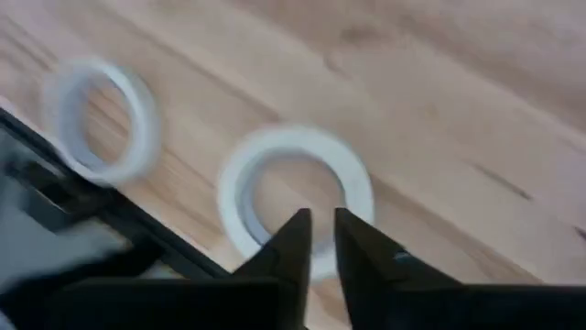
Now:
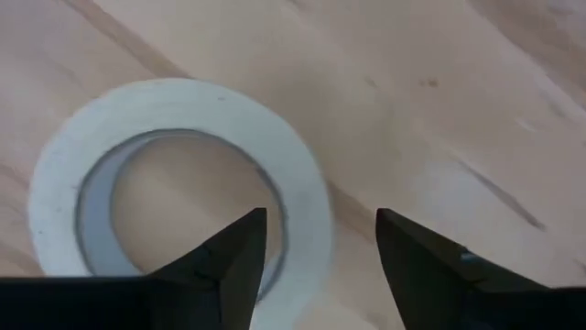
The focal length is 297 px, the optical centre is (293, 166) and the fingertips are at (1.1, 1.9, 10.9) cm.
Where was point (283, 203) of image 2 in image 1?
[343, 188]
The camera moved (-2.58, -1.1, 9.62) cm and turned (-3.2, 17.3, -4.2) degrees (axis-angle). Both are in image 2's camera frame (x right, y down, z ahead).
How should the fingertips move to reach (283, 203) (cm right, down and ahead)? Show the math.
Match in image 1: (343, 188)
Lens distortion: small
Without the rotation = (343, 188) rotated by (3.2, -17.3, 4.2) degrees = (252, 171)
Disparity in y = 171 − 203 = -32 px
Pixels from centre = 171 − 166 = 5 px
Depth = (focal length × move down − pixels from centre × move ahead) / disparity = (297 × (-1.1) − 5 × 9.62) / (-32) = (-326.7 − 48.1) / (-32) = -374.8 / (-32) = 11.7 cm
Right of the camera = (x − centre x) × depth / focal length = (283 − 293) × 11.7 / 297 = -0.4 cm
Down from the camera = (y − centre y) × depth / focal length = (203 − 166) × 11.7 / 297 = 1.5 cm
Offset = (right, down, depth) − fingertips = (-0.4, 1.5, 11.7) − (1.1, 1.9, 10.9) = (-1.5, -0.4, 0.8) cm
Is that point where the fingertips would close? maybe
